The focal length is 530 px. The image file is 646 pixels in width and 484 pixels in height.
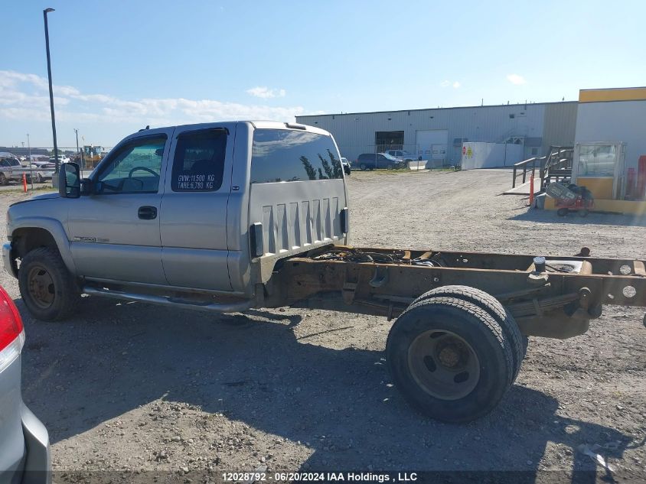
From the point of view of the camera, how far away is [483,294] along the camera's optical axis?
3956 millimetres

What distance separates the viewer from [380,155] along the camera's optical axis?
44.7 metres

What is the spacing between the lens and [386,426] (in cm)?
385

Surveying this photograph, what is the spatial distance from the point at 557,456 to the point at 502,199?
1656 centimetres

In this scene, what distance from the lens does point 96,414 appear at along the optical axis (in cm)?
415

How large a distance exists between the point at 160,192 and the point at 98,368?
1.78 meters

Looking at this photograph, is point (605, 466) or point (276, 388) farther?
point (276, 388)

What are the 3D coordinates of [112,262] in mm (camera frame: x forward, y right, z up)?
(5560, -2207, -217)

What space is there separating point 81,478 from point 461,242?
339 inches

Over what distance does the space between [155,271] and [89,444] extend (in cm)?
194

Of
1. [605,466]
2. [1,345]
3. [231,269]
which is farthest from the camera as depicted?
[231,269]

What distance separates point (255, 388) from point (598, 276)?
2.86 meters

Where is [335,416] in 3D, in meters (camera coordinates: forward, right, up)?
(4.01, 0.10, -1.32)

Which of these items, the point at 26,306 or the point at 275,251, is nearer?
the point at 275,251

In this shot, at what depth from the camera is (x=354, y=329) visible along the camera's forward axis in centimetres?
590

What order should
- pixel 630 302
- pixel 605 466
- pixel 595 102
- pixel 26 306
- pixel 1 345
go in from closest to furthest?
pixel 1 345
pixel 605 466
pixel 630 302
pixel 26 306
pixel 595 102

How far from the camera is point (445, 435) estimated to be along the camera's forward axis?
3.71m

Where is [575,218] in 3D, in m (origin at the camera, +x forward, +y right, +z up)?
(14.50, 6.94, 0.65)

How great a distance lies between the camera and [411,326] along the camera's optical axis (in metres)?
3.91

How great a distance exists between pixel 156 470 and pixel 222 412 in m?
0.79

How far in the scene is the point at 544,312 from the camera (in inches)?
163

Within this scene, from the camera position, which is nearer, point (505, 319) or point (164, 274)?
point (505, 319)

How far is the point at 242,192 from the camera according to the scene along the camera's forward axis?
468 cm
